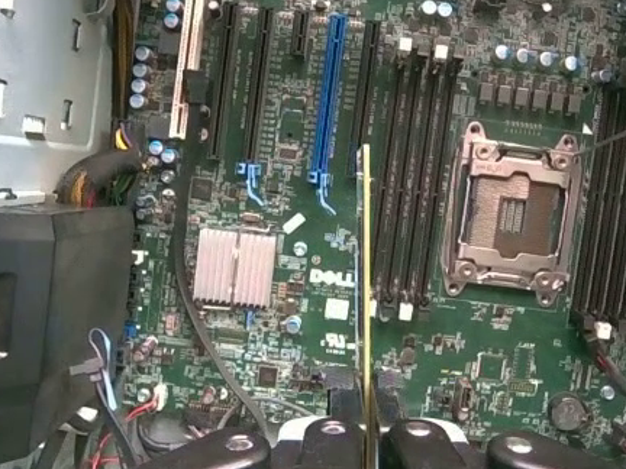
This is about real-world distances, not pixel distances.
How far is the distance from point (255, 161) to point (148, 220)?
74 mm

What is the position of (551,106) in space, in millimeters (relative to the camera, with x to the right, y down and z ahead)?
(139, -74, 324)

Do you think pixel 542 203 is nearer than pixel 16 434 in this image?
No

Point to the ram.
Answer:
(367, 271)

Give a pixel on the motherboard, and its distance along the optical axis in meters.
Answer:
(299, 126), 0.334 meters

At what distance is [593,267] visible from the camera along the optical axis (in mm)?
338

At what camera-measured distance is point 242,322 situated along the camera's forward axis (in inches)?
13.60

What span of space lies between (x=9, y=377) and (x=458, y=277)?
233mm

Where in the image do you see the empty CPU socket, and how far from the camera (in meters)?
(509, 212), 0.335 meters

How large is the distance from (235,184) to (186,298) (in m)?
0.072

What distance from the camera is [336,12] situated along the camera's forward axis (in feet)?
1.072

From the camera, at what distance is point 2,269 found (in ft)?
0.687

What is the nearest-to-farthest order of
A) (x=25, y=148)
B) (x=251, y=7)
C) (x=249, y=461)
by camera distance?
(x=249, y=461)
(x=25, y=148)
(x=251, y=7)

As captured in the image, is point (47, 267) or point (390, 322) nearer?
point (47, 267)

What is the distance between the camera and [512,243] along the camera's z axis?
33.5 cm

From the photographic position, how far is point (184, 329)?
0.346m

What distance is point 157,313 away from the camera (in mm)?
346

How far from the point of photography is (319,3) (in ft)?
1.060

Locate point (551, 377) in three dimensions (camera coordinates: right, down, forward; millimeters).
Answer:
(145, 87, 347)

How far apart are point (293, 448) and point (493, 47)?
28.7cm
